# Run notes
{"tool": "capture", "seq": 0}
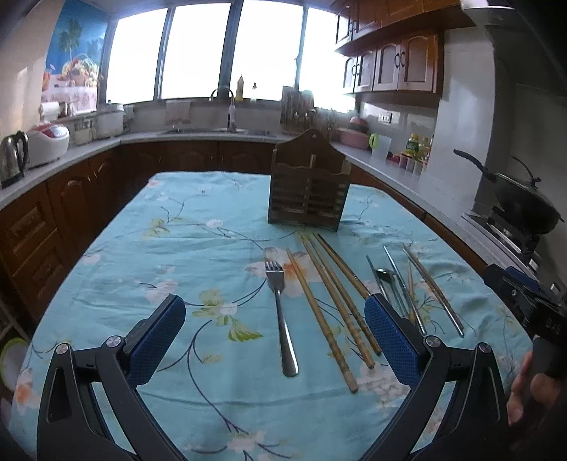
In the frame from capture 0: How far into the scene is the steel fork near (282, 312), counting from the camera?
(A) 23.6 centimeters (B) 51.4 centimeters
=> A
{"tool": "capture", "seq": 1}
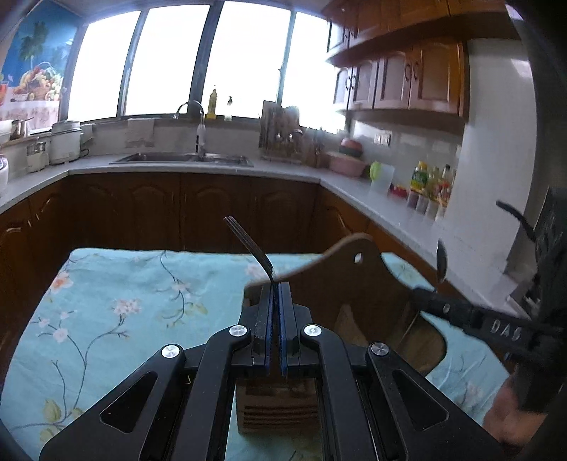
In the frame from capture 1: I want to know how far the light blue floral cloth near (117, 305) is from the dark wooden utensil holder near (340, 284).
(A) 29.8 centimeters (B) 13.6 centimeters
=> A
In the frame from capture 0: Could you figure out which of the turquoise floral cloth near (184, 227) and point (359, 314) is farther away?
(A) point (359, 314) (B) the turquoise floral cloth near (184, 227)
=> B
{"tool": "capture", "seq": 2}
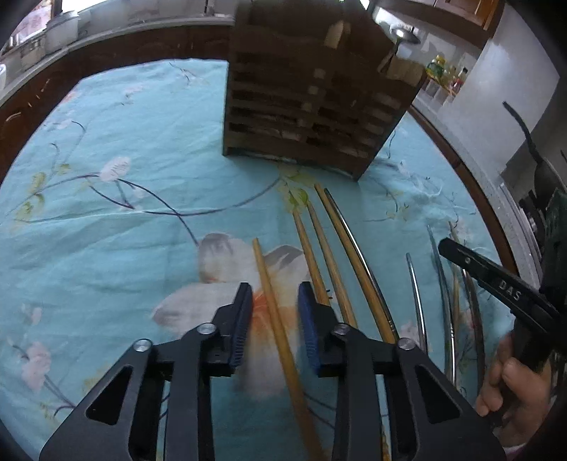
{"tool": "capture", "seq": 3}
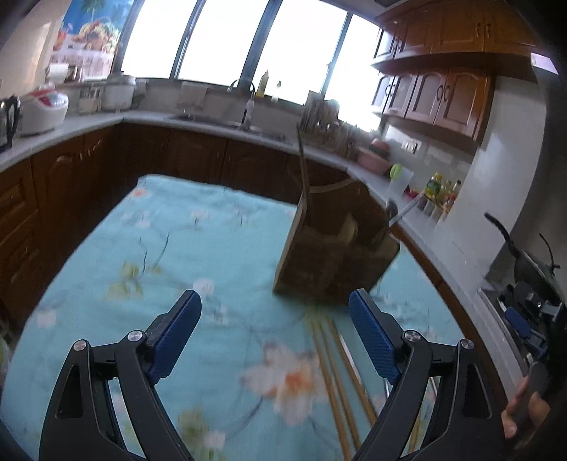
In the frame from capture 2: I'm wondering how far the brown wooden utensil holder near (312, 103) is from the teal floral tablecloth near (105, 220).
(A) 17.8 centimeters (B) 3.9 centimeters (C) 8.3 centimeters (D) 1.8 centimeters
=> A
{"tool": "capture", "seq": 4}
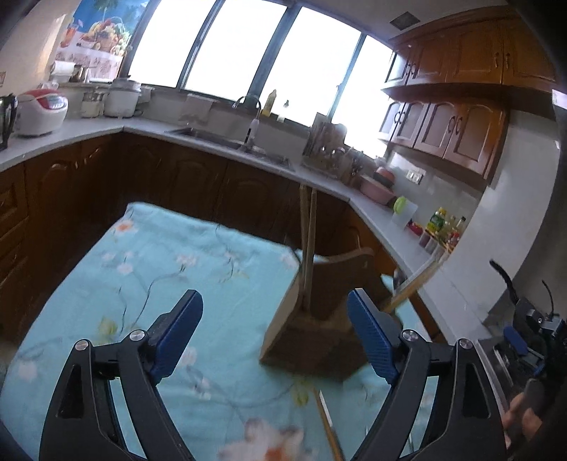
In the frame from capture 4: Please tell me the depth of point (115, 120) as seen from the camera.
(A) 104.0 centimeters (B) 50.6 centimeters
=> A
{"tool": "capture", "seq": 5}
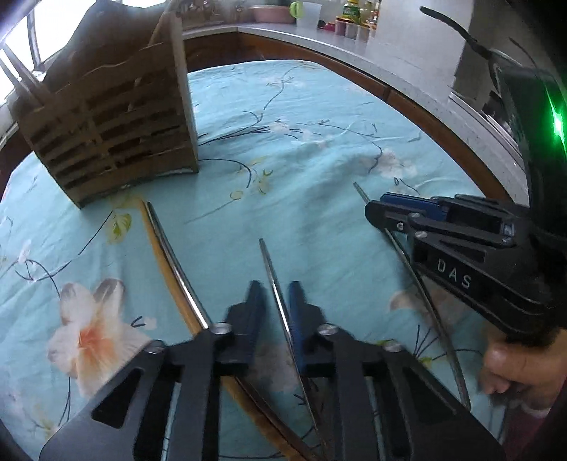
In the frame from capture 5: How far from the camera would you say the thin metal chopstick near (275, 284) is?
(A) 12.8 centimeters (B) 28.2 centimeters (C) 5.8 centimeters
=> A
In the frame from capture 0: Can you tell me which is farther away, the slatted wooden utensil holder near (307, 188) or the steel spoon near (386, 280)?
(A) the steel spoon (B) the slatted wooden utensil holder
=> B
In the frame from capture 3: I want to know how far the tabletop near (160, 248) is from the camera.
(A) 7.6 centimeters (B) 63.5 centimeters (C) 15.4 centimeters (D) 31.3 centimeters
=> D
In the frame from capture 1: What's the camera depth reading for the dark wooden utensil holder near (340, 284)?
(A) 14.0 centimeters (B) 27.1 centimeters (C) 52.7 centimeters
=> A
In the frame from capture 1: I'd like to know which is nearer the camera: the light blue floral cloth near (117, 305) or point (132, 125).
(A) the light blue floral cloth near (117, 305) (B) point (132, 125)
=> A
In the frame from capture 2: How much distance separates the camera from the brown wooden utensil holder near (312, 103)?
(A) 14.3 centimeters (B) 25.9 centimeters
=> A
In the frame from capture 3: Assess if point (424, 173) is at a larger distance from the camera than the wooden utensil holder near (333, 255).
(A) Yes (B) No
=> A
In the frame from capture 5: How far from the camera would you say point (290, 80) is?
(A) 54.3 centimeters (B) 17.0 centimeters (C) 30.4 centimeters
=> C
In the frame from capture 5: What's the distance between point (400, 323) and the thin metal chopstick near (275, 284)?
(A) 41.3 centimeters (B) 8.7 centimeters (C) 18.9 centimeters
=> B
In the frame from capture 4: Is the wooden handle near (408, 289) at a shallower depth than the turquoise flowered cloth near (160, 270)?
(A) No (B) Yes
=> B
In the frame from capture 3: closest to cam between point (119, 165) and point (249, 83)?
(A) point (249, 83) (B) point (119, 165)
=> B
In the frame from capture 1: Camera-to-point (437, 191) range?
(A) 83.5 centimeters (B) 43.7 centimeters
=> A
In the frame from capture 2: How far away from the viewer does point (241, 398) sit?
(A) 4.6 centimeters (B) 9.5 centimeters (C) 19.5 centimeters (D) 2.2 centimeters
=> B
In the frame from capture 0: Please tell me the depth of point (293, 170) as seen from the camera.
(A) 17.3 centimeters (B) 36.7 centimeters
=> B
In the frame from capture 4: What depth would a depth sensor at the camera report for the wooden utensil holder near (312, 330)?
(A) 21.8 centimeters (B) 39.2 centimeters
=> A
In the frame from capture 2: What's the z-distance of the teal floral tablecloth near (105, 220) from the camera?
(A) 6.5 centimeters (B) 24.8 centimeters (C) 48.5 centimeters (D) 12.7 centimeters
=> D
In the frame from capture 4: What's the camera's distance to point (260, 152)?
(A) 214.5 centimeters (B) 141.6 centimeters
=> B
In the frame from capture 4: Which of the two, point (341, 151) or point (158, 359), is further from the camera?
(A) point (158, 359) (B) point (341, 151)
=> B
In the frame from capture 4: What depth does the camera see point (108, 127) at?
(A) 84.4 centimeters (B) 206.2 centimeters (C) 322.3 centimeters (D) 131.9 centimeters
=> A
